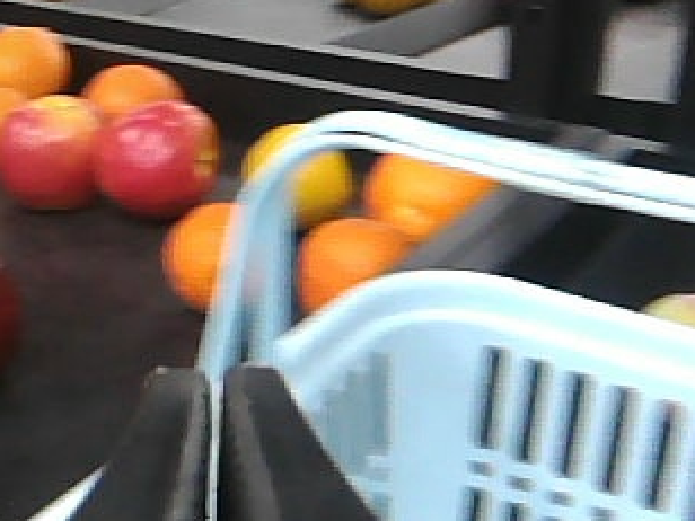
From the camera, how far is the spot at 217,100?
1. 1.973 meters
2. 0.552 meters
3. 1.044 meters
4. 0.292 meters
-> 3
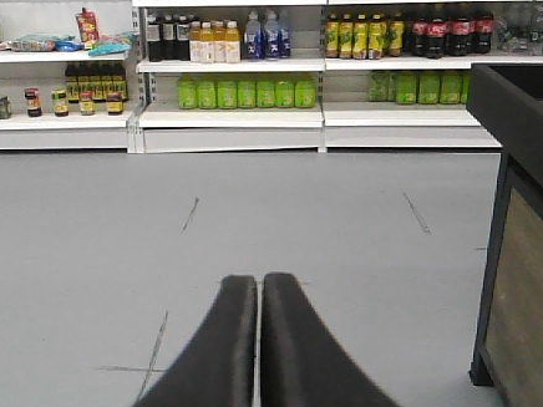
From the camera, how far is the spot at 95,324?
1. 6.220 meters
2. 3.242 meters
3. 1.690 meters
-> 3
